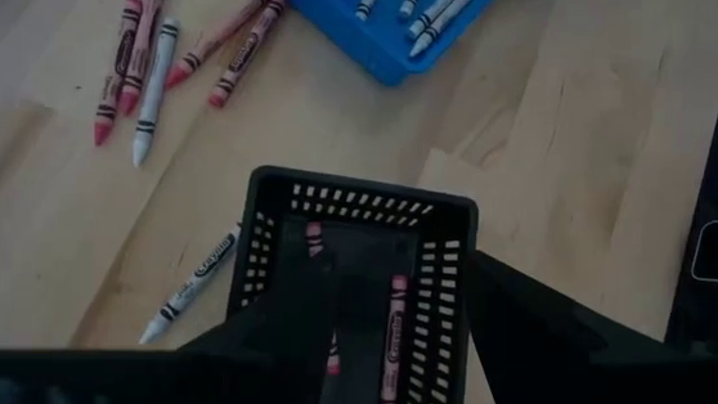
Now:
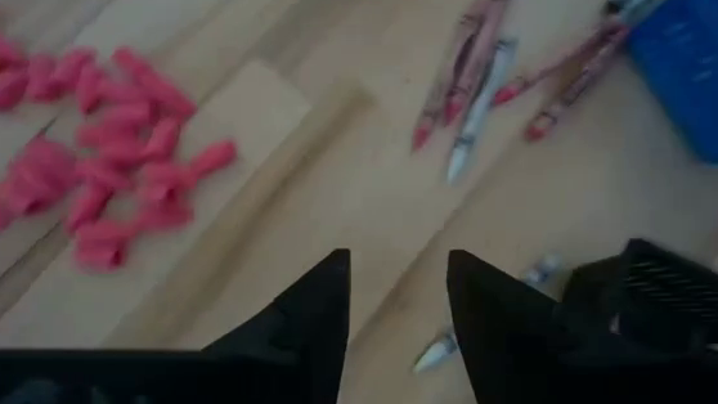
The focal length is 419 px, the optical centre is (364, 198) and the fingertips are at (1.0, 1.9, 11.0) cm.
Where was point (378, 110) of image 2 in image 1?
[56, 119]
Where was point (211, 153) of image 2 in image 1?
out of view
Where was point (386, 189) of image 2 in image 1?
[77, 188]
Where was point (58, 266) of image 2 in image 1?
out of view
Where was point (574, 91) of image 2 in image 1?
[241, 56]
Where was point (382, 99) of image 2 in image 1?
[58, 109]
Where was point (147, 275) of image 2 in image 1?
out of view
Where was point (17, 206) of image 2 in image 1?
out of view
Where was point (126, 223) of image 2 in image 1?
out of view
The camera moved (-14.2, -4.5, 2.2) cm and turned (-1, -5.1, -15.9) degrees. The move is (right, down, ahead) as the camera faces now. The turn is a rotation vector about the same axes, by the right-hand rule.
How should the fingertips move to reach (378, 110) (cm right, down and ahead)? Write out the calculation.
Same point in image 1: (56, 119)
Lens distortion: small
With the camera's turn undone = (56, 119) rotated by (1, 5.1, 15.9) degrees = (140, 44)
Parallax in x = 140 - 378 = -238 px
Pixels from centre = 140 - 364 = -224 px
Depth = (focal length * move right - pixels from centre * move ahead) / parallax = (419 * (-14.2) - (-224) * 2.2) / (-238) = (-5949.8 - (-492.8)) / (-238) = -5457 / (-238) = 22.9 cm
Right of the camera = (x - centre x) * depth / focal length = (378 - 364) * 22.9 / 419 = 0.8 cm
Down from the camera = (y - centre y) * depth / focal length = (110 - 198) * 22.9 / 419 = -4.8 cm
Offset = (right, down, depth) - fingertips = (0.8, -4.8, 22.9) - (1.0, 1.9, 11.0) = (-0.2, -6.7, 11.9) cm
If I closed now, would that point be between the fingertips? no
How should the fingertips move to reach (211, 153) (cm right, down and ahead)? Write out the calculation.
Same point in image 1: out of view, so can't triangulate
Estimated depth ≈ 20.5 cm
Right of the camera = (x - centre x) * depth / focal length = (211 - 364) * 20.5 / 419 = -7.5 cm
Down from the camera = (y - centre y) * depth / focal length = (153 - 198) * 20.5 / 419 = -2.2 cm
Offset = (right, down, depth) - fingertips = (-7.5, -2.2, 20.5) - (1.0, 1.9, 11.0) = (-8.5, -4.1, 9.5) cm
If I closed now, would that point be between the fingertips? no
